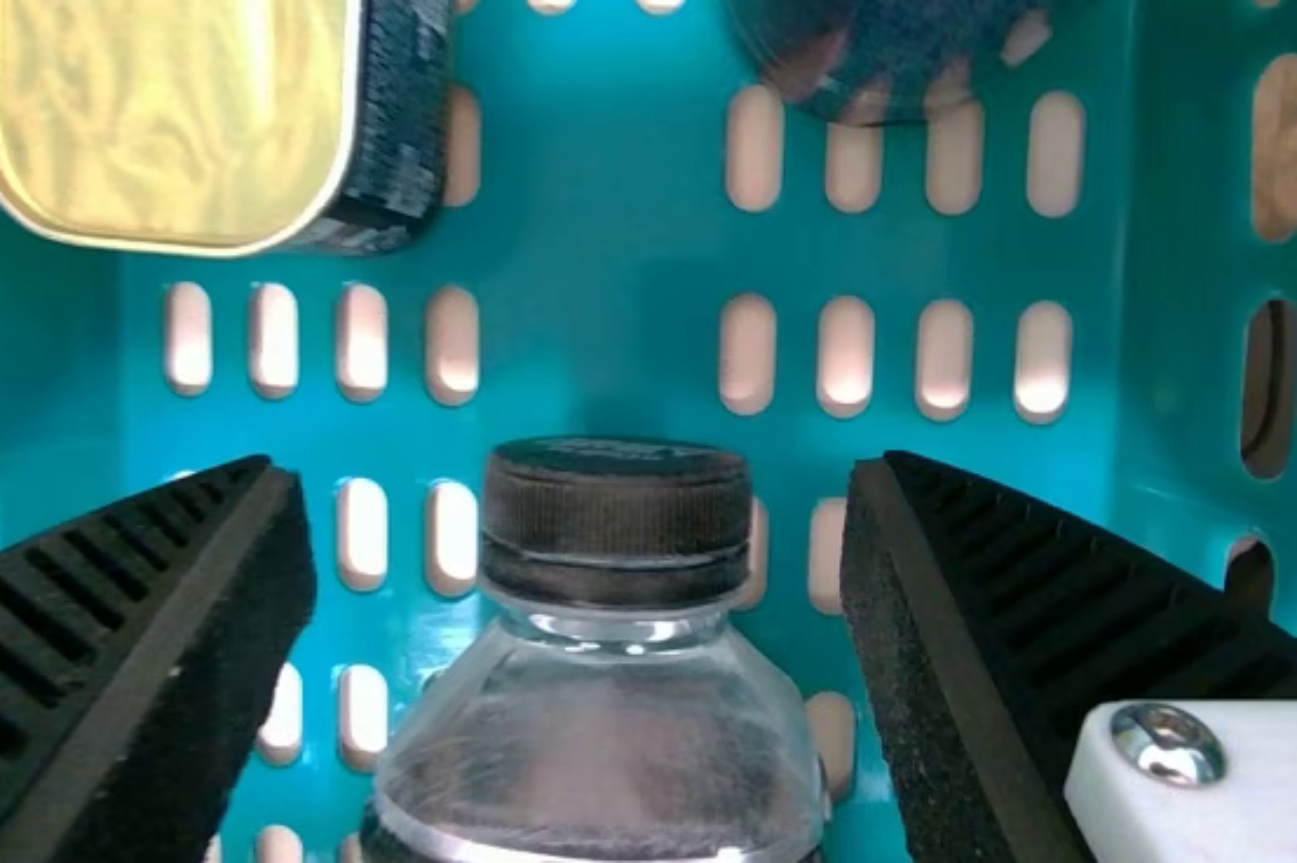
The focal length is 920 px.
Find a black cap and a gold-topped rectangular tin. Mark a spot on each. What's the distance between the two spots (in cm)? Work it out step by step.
Black cap: pixel (596, 519), depth ≈ 11.8 cm
Gold-topped rectangular tin: pixel (163, 19), depth ≈ 12.5 cm
Gap in the image plane ≈ 9.1 cm
Depth gap = 12.5 - 11.8 = 0.7 cm
Distance = √(gap in the image plane² + depth gap²) = √(9.1² + 0.7²) = 9.1 cm
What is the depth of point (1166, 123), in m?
0.154
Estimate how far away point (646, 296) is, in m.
0.172
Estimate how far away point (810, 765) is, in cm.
12.8
